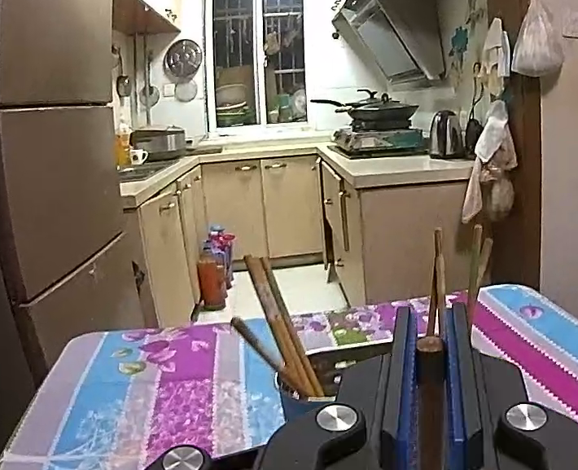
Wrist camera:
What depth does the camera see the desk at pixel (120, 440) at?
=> approx. 1.7 feet
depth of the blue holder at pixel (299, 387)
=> approx. 1.2 feet
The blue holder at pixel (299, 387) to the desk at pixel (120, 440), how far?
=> approx. 0.9 feet
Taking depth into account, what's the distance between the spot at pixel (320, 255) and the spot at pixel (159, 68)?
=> approx. 5.7 feet
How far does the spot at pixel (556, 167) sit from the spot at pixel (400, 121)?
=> approx. 3.3 feet
